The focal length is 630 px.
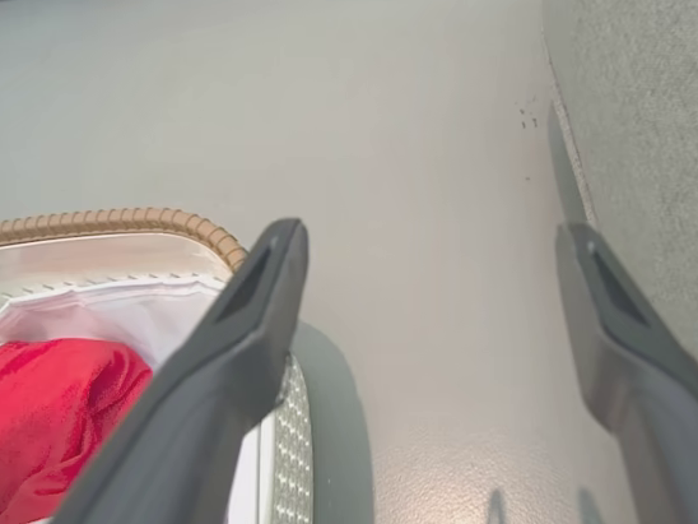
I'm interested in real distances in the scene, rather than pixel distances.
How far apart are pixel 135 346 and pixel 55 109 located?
29.9 cm

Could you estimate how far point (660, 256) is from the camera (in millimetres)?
191

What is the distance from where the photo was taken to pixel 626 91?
0.199 metres

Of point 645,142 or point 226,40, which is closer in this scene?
point 645,142

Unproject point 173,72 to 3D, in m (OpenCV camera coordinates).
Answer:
(-0.157, -0.171, 0.565)

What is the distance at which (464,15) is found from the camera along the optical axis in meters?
0.516

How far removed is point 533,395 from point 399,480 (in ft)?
0.301

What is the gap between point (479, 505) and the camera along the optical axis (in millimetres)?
360

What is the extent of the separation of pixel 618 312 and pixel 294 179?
41.4cm

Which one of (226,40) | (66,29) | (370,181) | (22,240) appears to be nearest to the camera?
(22,240)

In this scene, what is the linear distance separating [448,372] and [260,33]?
353mm

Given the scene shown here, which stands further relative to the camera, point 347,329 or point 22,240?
point 347,329

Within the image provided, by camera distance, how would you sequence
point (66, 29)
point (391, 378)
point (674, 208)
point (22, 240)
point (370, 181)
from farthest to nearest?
point (66, 29) → point (370, 181) → point (391, 378) → point (22, 240) → point (674, 208)

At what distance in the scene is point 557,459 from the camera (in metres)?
0.359

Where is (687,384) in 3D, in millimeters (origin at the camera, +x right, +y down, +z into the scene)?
(40, 15, 73)

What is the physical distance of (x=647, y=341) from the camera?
0.079 m

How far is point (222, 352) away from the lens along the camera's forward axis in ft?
0.270

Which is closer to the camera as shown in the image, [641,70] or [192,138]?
[641,70]

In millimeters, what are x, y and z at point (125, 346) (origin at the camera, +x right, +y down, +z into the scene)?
(-131, 48, 390)

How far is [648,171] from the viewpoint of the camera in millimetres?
188

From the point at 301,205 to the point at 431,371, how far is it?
0.158m

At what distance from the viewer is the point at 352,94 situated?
1.659 feet

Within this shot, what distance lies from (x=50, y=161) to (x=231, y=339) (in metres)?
0.532
